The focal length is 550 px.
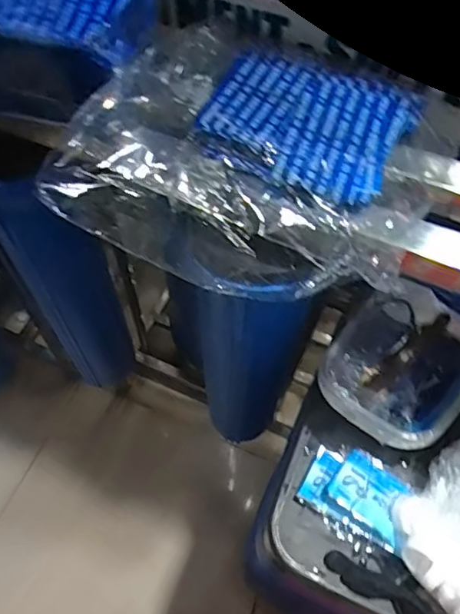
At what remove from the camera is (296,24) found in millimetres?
389

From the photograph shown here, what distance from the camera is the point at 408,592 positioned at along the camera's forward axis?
17.96 inches

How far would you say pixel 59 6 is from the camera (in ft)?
1.08

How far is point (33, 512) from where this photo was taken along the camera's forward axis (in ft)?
4.05

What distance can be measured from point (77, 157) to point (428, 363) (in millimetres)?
359

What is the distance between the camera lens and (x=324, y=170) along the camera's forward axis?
1.143 feet

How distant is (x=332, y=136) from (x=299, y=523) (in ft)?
1.08

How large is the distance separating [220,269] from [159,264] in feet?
0.13

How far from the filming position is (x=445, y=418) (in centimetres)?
47.4

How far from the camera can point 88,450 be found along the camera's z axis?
1.30 m

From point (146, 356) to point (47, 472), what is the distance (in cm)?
36.2

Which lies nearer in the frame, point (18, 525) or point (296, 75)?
point (296, 75)

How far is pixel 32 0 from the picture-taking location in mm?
332

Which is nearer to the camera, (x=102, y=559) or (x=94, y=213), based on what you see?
(x=94, y=213)

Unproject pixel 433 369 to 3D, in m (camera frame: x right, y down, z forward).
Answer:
(0.184, 0.057, 0.510)

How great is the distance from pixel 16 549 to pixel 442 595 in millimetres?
1063

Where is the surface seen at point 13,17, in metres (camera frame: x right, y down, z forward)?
(-0.127, -0.169, 0.326)

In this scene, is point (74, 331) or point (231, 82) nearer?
point (231, 82)

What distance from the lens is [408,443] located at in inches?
18.42

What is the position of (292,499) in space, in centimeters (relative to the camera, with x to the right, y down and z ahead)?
(5.7, 17.5, 49.9)

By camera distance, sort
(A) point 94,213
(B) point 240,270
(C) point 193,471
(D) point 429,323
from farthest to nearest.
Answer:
(C) point 193,471, (D) point 429,323, (B) point 240,270, (A) point 94,213

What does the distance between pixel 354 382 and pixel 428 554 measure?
151 mm

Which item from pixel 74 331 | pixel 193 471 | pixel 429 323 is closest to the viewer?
pixel 429 323
